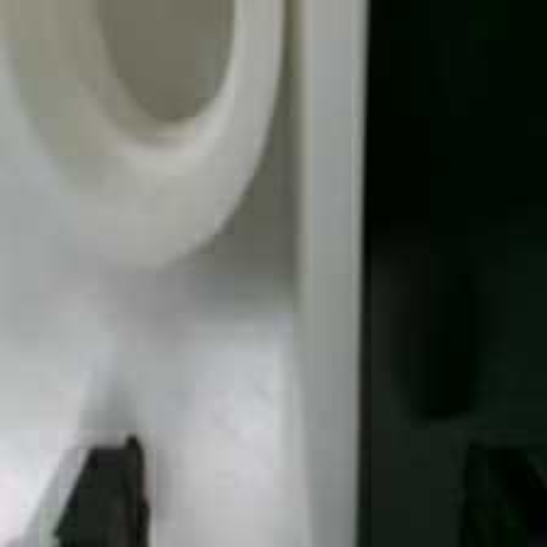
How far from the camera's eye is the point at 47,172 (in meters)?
0.07
